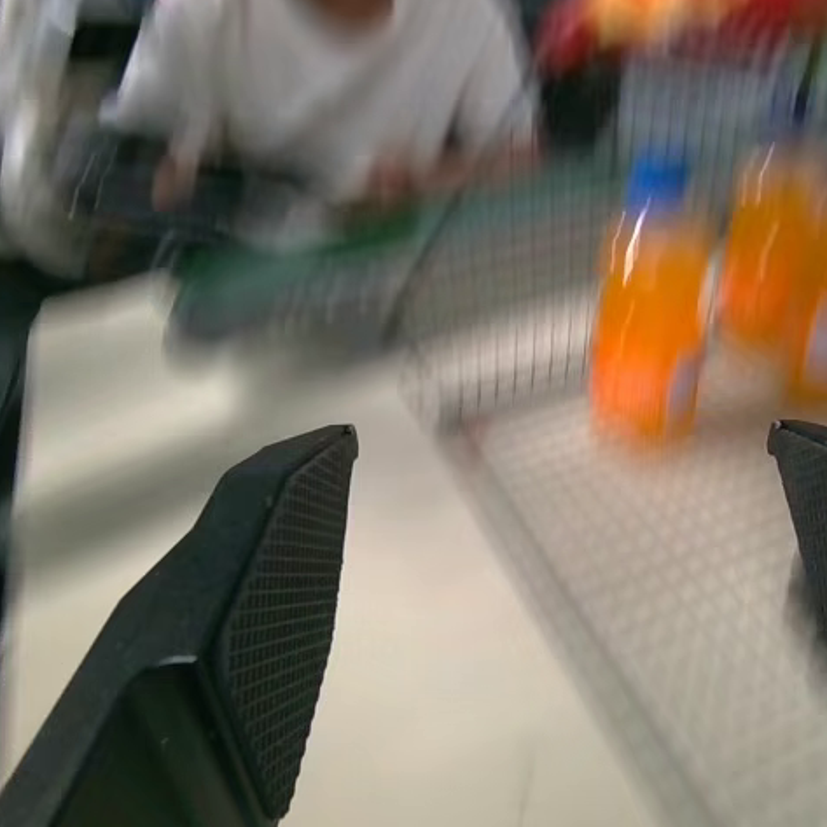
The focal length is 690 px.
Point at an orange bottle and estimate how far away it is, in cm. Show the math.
Location: (654, 306)
Edges: (639, 439), (669, 163)
Size in the image = sqrt((669 - 639)^2 + (439 - 163)^2) = 278 px
Physical size: about 15.1 cm
Distance = focal length * physical size / size in the image = 690 * 15.1 / 278 = 37.5 cm
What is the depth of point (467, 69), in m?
0.897
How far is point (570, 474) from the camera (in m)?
0.375
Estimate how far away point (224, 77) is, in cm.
81.4
